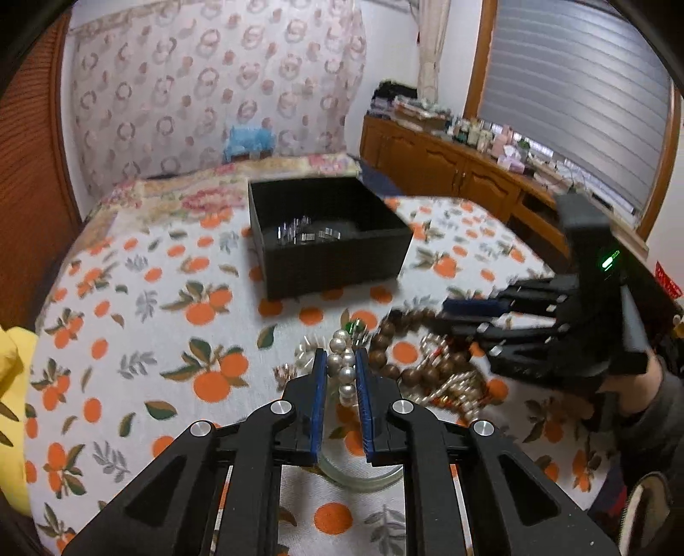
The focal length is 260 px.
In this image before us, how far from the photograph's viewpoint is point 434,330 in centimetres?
21.0

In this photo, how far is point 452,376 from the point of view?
6.73 inches

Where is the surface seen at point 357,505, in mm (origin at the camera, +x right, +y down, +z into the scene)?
(9, 122, 113)

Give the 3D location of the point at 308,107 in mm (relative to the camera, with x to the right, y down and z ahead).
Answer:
(-260, -1430, 1684)

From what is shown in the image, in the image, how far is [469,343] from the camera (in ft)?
0.633

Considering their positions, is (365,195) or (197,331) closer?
(197,331)

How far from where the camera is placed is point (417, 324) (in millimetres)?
216

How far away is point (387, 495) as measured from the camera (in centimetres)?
11.8

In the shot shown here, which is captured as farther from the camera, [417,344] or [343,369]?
[417,344]

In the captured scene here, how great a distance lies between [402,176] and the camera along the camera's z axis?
1.773m

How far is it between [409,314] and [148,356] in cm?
21.5

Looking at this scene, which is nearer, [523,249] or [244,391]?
[244,391]

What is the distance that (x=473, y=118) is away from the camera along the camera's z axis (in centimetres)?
149.4

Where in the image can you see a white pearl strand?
[344,377]

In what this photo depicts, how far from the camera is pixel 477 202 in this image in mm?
1274

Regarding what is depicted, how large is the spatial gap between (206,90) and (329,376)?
208.4cm

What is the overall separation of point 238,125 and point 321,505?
2152 mm

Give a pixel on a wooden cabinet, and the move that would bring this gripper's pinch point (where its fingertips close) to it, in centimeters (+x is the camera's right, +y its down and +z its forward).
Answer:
(449, 167), offset (65.3, -78.3, 124.2)

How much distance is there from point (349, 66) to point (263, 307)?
87.61 inches
